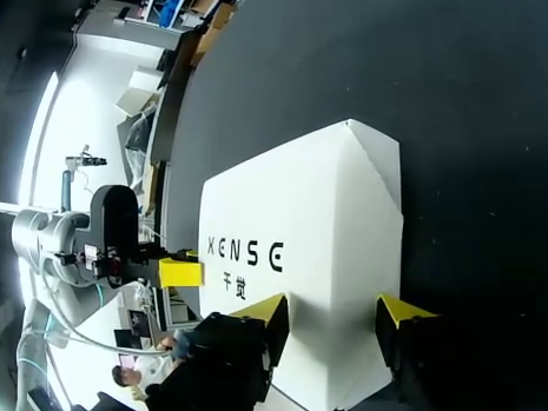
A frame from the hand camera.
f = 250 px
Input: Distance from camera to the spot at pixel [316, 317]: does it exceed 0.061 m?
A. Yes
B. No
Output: A
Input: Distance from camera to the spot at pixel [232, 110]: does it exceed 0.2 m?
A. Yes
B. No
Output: A
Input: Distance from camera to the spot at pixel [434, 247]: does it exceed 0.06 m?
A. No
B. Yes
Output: B
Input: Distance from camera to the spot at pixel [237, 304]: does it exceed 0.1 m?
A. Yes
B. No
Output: A
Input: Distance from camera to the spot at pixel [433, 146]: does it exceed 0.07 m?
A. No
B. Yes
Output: B
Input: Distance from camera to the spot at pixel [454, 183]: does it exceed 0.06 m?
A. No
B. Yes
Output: B
